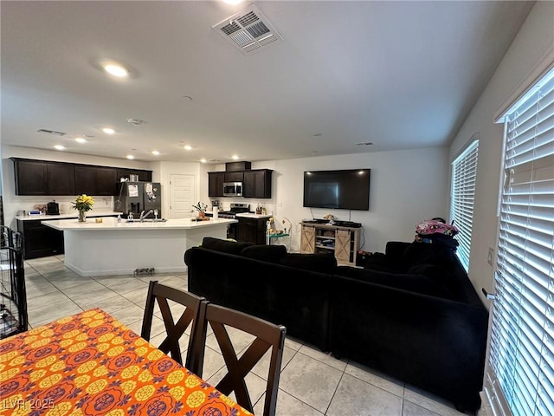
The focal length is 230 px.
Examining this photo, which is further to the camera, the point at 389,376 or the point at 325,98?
the point at 325,98

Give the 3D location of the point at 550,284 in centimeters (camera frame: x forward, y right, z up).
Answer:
(87, 104, -29)

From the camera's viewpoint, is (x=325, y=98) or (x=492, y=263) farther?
(x=325, y=98)

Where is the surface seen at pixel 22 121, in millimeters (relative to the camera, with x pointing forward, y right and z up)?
(3178, -3530, 1193)

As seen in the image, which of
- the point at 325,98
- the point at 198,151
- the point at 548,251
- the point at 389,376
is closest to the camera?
the point at 548,251

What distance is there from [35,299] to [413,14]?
489cm

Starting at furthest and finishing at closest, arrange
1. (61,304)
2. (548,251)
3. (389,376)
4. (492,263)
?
(61,304)
(389,376)
(492,263)
(548,251)

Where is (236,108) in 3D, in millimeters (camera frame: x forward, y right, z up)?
(2594, -455, 1120)

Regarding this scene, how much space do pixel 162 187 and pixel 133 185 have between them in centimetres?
94

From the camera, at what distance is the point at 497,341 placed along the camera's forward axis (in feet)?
4.38

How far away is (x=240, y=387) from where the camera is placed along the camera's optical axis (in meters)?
1.04

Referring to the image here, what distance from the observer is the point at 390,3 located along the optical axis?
3.76 feet

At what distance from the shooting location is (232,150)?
5047 millimetres

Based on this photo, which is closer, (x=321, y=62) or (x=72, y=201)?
(x=321, y=62)

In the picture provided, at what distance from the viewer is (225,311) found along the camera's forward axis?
1095 mm

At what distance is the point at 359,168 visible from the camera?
5.33 m

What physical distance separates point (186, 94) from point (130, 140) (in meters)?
2.74

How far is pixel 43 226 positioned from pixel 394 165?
7672 mm

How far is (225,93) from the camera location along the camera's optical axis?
220 centimetres

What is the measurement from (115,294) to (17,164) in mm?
4160

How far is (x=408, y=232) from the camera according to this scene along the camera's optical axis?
4.91 m

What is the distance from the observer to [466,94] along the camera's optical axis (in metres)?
2.13

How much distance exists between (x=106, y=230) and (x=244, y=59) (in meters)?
3.77
